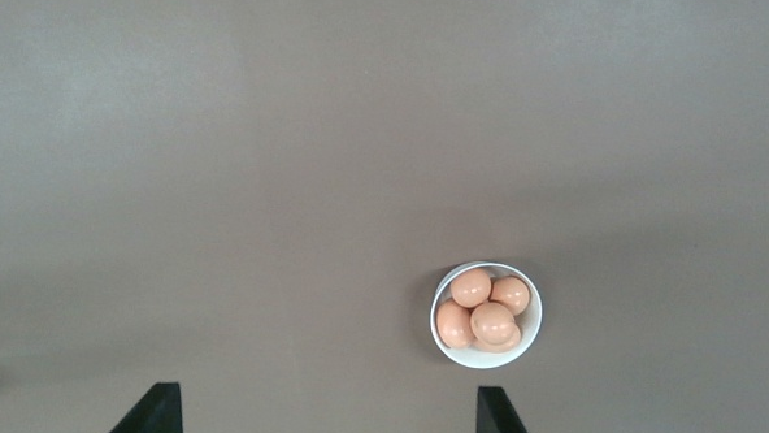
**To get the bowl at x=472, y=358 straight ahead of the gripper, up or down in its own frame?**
Down.

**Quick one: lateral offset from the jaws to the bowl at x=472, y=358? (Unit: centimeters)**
12.6 centimeters right.

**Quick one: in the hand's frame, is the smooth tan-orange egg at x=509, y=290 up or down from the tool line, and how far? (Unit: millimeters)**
61 millimeters down.

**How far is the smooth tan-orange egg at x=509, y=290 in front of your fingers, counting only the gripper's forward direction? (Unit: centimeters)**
35.2 centimeters.

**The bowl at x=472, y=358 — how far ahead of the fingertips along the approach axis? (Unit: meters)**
0.356 meters.

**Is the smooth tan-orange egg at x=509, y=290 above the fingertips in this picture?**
Yes.

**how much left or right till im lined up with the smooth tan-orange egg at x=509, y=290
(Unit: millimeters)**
163 millimeters right.

